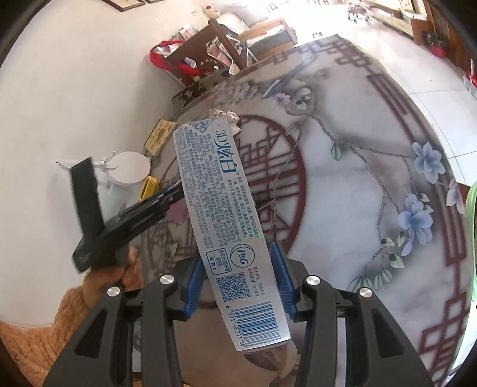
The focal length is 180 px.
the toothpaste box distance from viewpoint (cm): 10.4
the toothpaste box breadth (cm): 3.8
